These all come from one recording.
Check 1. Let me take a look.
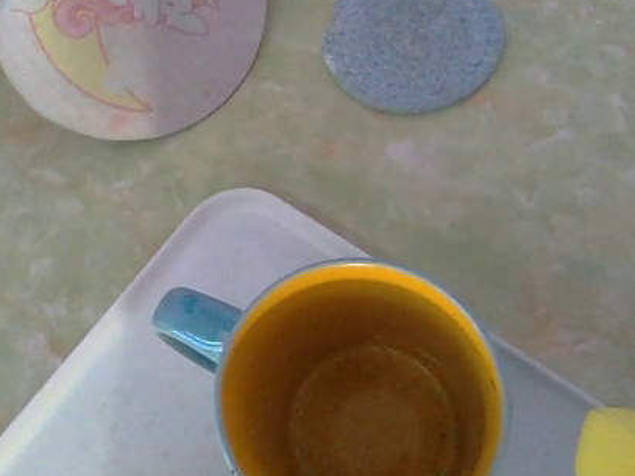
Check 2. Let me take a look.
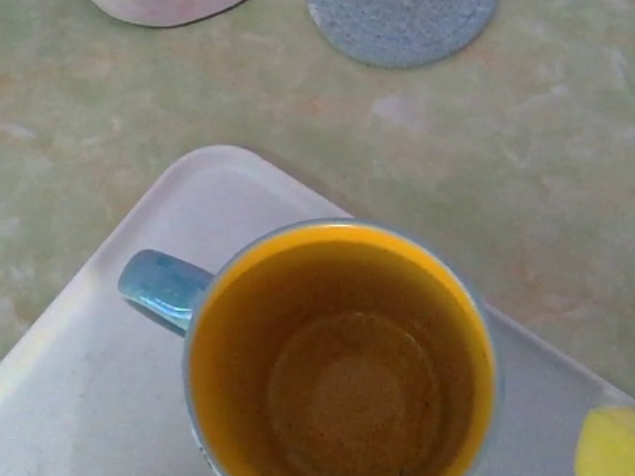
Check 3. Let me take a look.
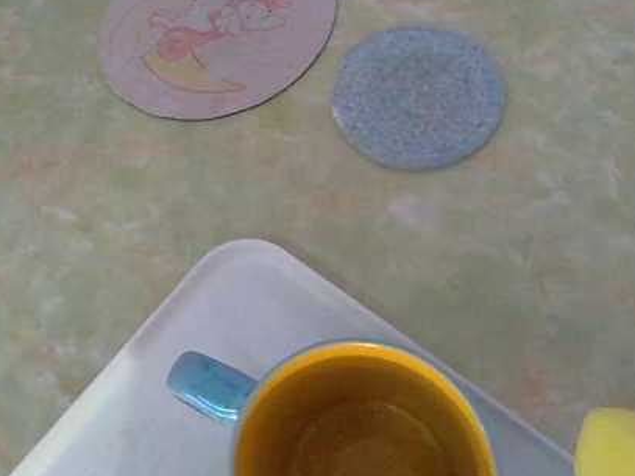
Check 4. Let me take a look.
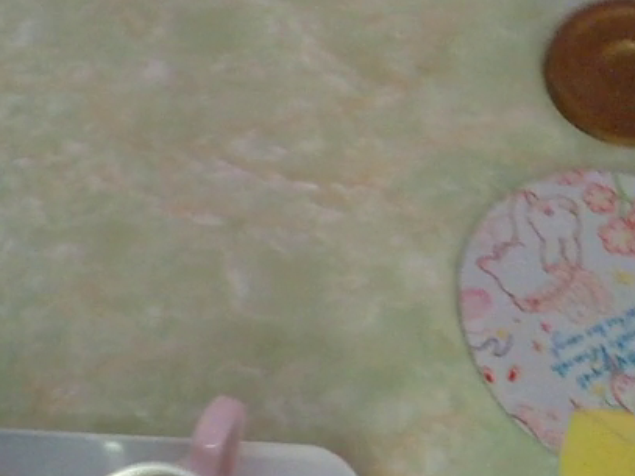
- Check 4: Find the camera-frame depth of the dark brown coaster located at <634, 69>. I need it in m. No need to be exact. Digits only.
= 0.41
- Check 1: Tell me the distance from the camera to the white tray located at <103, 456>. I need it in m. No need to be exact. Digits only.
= 0.29
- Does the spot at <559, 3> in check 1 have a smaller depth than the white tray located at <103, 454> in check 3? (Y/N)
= N
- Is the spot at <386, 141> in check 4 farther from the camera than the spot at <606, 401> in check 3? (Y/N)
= Y
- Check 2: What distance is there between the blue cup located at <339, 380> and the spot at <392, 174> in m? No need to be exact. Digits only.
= 0.11
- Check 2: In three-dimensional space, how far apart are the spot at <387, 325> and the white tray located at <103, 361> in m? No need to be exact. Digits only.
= 0.14
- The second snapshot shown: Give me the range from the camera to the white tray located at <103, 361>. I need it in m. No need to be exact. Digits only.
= 0.29
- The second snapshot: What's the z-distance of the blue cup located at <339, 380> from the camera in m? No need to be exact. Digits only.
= 0.27
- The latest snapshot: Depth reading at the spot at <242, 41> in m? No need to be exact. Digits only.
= 0.45
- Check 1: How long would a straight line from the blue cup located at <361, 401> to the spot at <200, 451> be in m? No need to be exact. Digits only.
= 0.08
